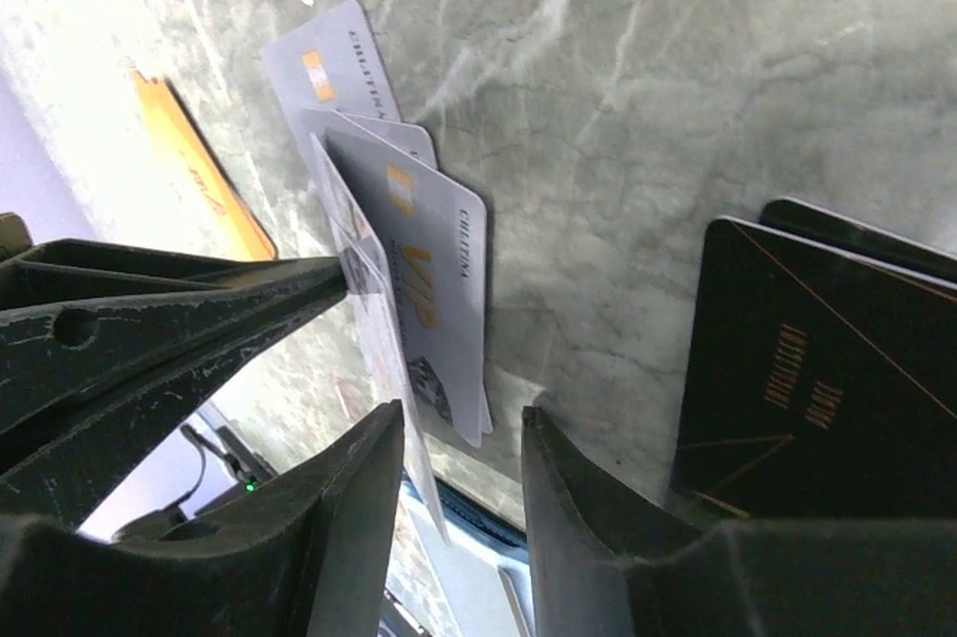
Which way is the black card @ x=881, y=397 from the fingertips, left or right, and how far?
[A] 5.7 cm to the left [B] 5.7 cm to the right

[B] 5.7 cm to the right

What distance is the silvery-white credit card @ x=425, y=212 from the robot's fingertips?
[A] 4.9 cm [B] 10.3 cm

[A] 4.9 cm

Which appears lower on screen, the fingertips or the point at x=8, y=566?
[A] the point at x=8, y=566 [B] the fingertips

[A] the point at x=8, y=566

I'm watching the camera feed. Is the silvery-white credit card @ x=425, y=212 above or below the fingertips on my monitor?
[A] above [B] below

[A] above

